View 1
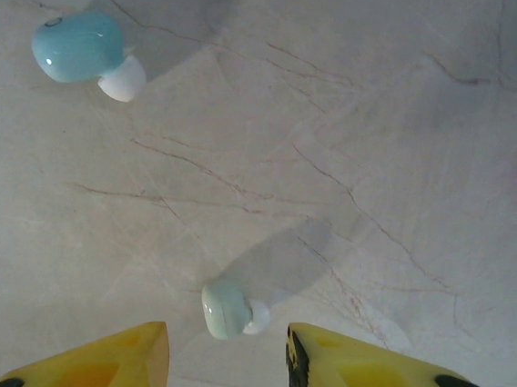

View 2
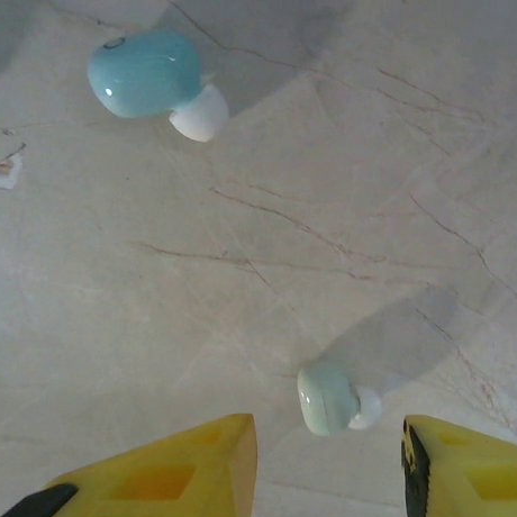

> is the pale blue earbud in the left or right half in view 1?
left
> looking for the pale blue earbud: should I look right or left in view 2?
left
